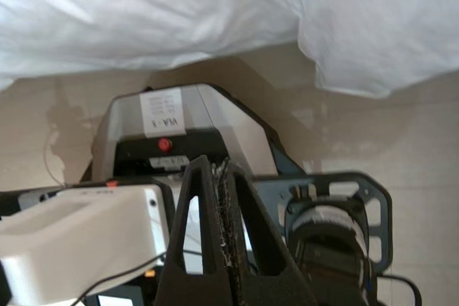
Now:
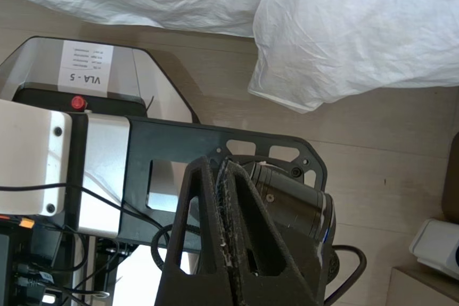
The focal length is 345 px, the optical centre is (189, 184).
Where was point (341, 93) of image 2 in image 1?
[407, 82]
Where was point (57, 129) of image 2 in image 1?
[151, 201]
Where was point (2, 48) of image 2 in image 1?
[96, 97]
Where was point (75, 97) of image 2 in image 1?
[161, 140]
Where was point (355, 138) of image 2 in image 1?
[458, 89]
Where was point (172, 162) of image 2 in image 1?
hidden
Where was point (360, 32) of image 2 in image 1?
[409, 34]
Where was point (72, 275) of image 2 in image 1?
hidden
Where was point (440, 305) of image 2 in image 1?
out of view
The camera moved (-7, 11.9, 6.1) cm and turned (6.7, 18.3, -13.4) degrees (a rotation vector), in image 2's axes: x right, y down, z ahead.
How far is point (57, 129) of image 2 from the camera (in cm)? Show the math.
Match in image 1: (151, 201)
Lens distortion: small
With the camera's turn undone = (151, 201) rotated by (-6.7, -18.3, 13.4) degrees = (22, 221)
Disparity in y = 221 − 129 = 92 px
Pixels from centre = 221 − 184 = 37 px
Depth = (focal length × move down − pixels from centre × move ahead) / disparity = (345 × 11.9 − 37 × 6.1) / 92 = (4105.5 − 225.7) / 92 = 3879.8 / 92 = 42.2 cm
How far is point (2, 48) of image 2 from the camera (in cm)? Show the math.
Match in image 1: (96, 97)
Lens distortion: small
With the camera's turn undone = (96, 97) rotated by (-6.7, -18.3, 13.4) degrees = (-10, 95)
Disparity in y = 95 − 48 = 47 px
Pixels from centre = 95 − 184 = -89 px
Depth = (focal length × move down − pixels from centre × move ahead) / disparity = (345 × 11.9 − (-89) × 6.1) / 47 = (4105.5 − (-542.9)) / 47 = 4648.4 / 47 = 98.9 cm
